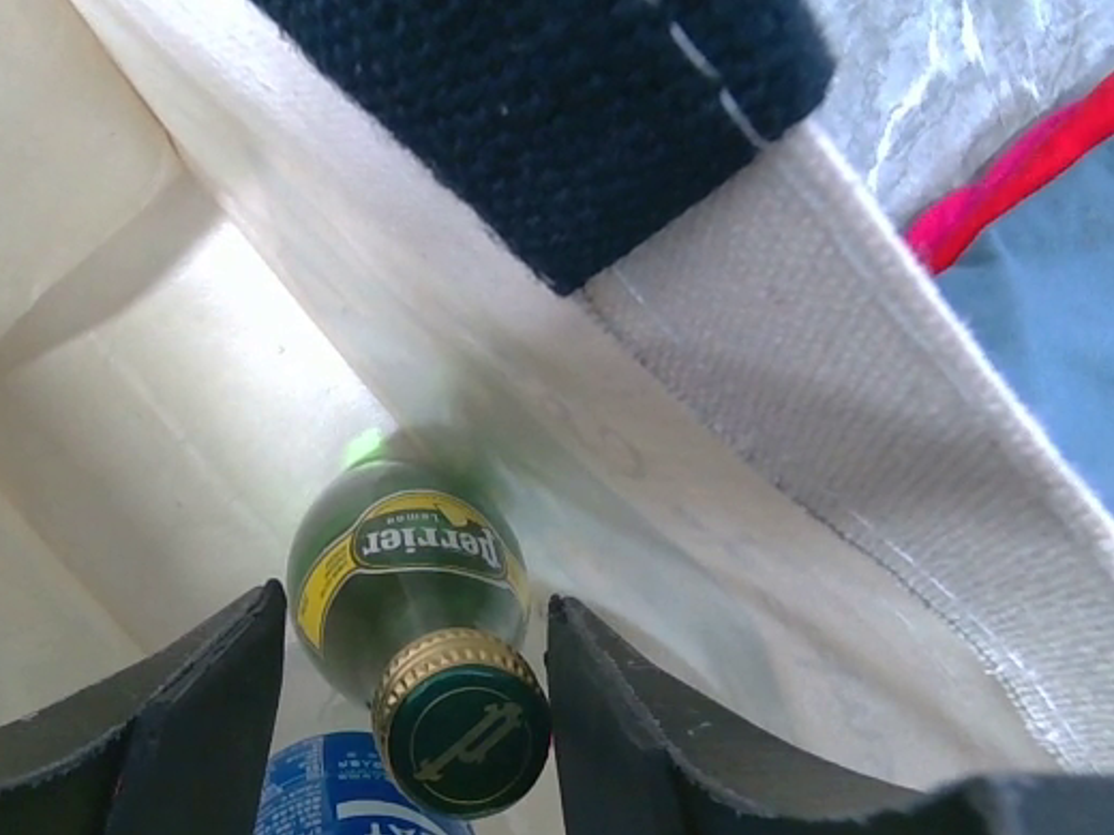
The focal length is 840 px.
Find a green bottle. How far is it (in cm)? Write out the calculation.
Pixel: (410, 591)
Opposite edges: (345, 694), (524, 571)
Size in pixels = √((524 - 345)² + (694 - 571)²) = 217 px
Actual size ≈ 4.9 cm
Depth = focal length · actual size / size in pixels = 840 · 4.9 / 217 = 19.0 cm
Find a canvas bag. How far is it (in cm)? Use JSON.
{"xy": [885, 596], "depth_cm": 8.7}
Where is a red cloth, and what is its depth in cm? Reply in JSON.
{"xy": [1057, 142], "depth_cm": 28.7}
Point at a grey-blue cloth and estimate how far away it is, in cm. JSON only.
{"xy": [1042, 290], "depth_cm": 27.2}
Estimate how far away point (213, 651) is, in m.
0.110
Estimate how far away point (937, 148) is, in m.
0.320
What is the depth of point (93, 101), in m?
0.185
